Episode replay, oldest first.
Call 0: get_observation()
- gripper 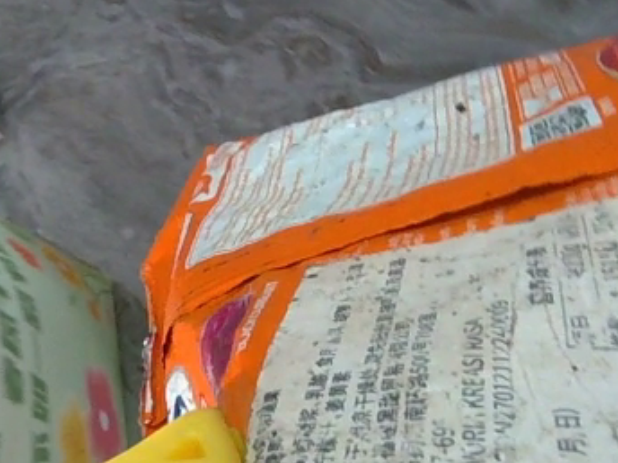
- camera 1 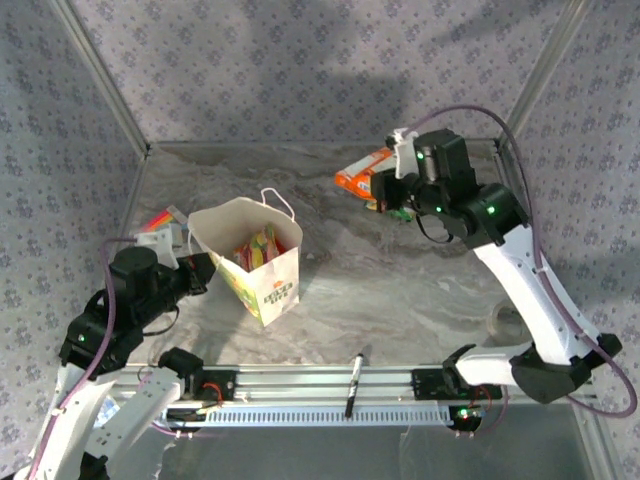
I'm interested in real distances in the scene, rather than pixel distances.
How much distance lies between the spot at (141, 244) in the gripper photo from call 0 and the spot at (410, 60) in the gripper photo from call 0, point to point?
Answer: 0.264 m
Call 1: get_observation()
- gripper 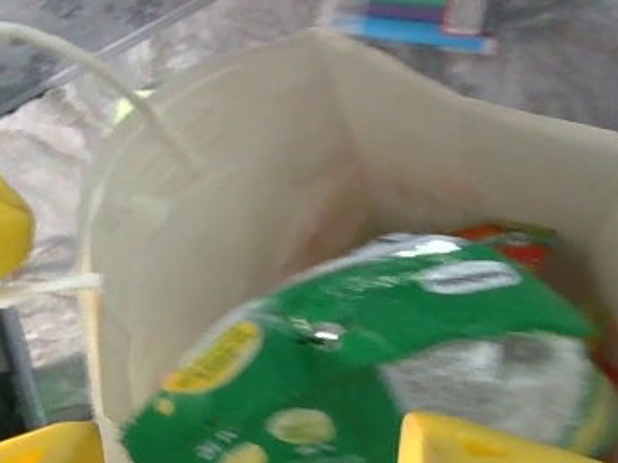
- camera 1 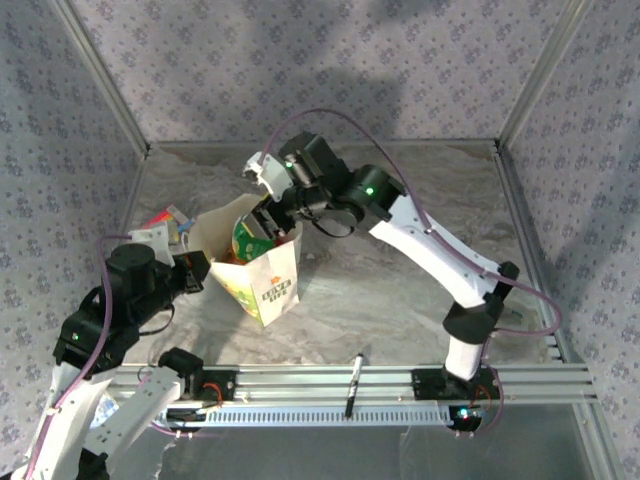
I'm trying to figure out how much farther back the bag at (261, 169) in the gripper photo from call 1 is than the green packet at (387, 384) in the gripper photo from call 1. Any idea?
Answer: 0.116 m
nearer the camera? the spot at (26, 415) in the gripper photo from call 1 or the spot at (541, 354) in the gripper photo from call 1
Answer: the spot at (541, 354) in the gripper photo from call 1
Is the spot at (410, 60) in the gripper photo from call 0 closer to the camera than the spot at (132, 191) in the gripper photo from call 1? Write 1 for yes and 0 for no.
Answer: 0
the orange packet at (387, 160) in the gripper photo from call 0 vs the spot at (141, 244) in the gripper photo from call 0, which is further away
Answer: the spot at (141, 244) in the gripper photo from call 0
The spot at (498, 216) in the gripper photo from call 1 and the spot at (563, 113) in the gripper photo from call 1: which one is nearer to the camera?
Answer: the spot at (498, 216) in the gripper photo from call 1
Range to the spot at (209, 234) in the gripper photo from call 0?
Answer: 0.120 m
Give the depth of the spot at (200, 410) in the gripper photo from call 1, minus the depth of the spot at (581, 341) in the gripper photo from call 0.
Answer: 0.116 m
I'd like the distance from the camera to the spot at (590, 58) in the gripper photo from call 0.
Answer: 0.119 m
